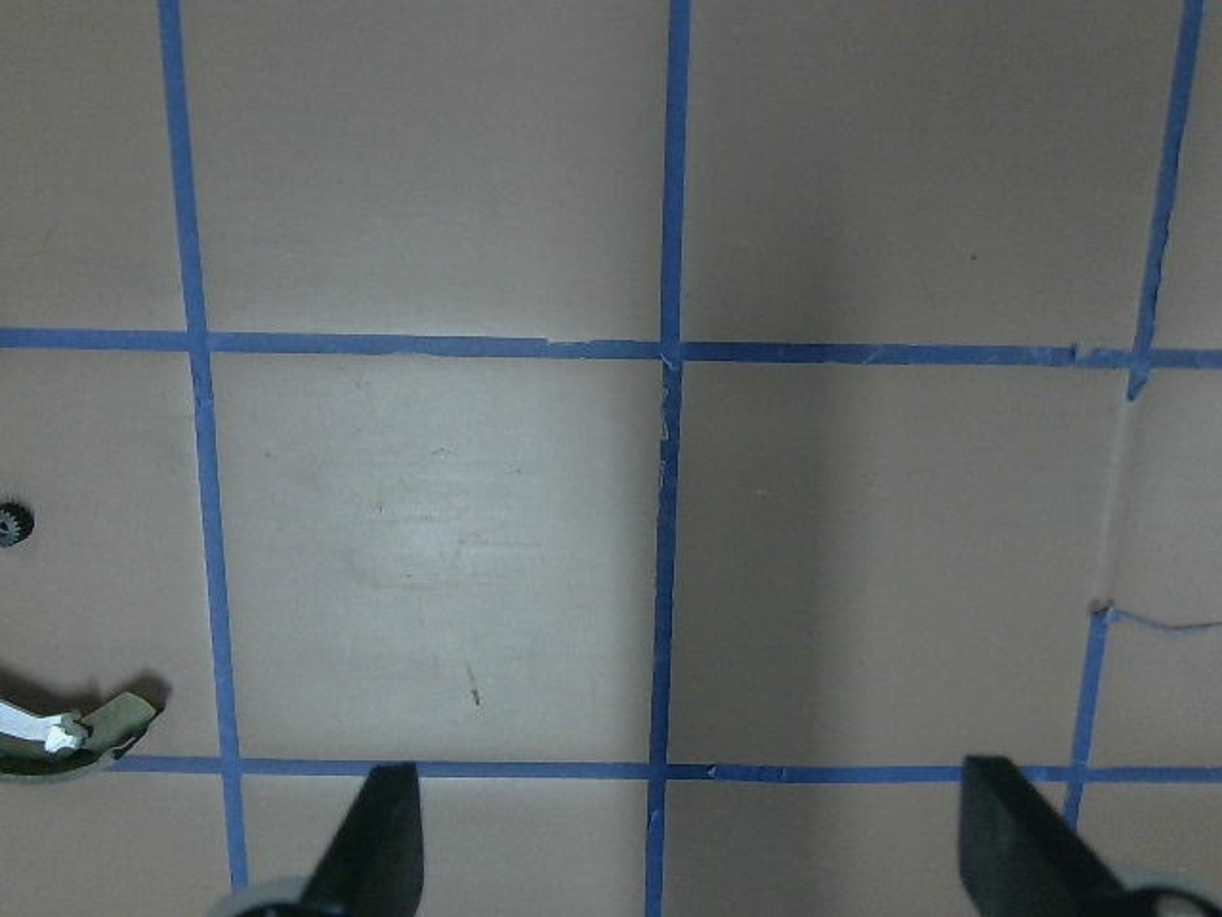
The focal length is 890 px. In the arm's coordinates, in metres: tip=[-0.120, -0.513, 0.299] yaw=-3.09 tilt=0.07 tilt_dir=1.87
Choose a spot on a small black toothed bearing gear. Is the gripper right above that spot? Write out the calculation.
Small black toothed bearing gear: pixel (14, 516)
Where the gripper would land: (633, 466)
Error right in the picture: about -0.326 m
Error up in the picture: about -0.018 m
Picture right, in the arm's axes = (cos(yaw), sin(yaw)) = (cos(-3.09), sin(-3.09)) = (-0.999, -0.052)
Picture up, in the arm's axes = (-sin(yaw), cos(yaw)) = (0.052, -0.999)
Move = error right * picture right + error up * picture up = -0.326 * (-0.999, -0.052) + (-0.018) * (0.052, -0.999) = (0.325, 0.035) m
New position = tip + move = (-0.120, -0.513) + (0.325, 0.035) = (0.205, -0.478) m
Length of the move = sqrt(0.325^2 + 0.035^2) = 0.327 m
Lined up (within 0.02 m)? 0.327 >= 0.02, so no
